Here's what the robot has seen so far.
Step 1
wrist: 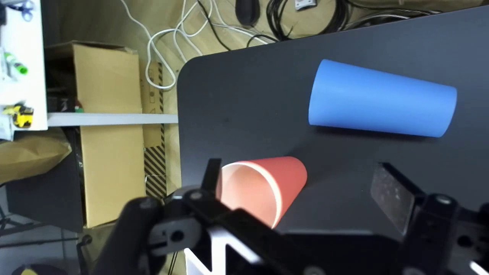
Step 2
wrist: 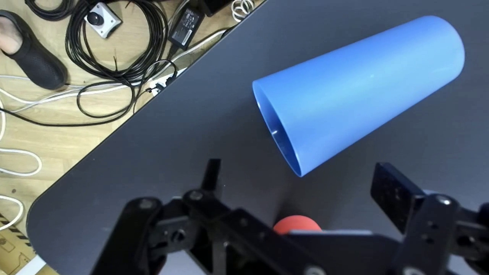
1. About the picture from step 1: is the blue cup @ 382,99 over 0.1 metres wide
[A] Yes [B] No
[B]
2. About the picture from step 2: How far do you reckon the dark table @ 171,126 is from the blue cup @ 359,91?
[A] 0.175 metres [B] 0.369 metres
[A]
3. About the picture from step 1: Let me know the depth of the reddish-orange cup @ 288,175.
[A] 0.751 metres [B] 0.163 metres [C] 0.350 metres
[C]
